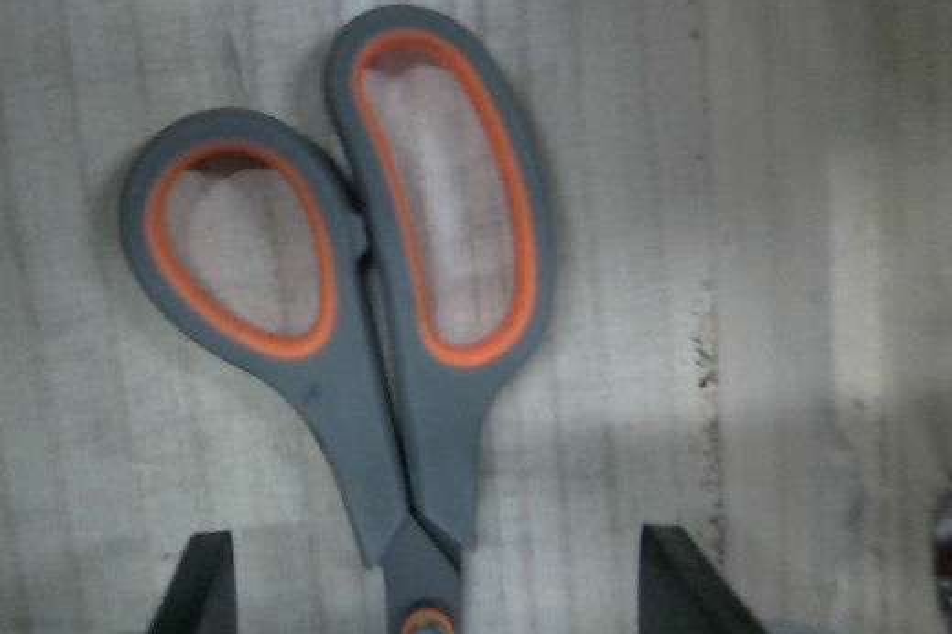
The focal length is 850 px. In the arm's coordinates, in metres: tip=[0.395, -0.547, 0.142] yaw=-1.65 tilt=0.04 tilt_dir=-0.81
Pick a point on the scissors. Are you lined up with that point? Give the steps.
Scissors: at (400, 448)
Spot straight below the gripper: (429, 550)
Gap right in the image ≈ -0.006 m
Gap up in the image ≈ 0.021 m
Image right, in the arm's axes = (cos(yaw), sin(yaw)) = (cos(-1.65), sin(-1.65)) = (-0.079, -0.997)
Image up, in the arm's axes = (-sin(yaw), cos(yaw)) = (0.997, -0.079)
Move = gap right × image right + gap up × image up = -0.006 × (-0.079, -0.997) + 0.021 × (0.997, -0.079) = (0.021, 0.004) m
Goal = tip + move = (0.395, -0.547) + (0.021, 0.004) = (0.416, -0.543) m
Length of the move = √(0.021² + 0.004²) = 0.021 m
Lined up (within 0.02 m)? 0.021 ≥ 0.02, so no
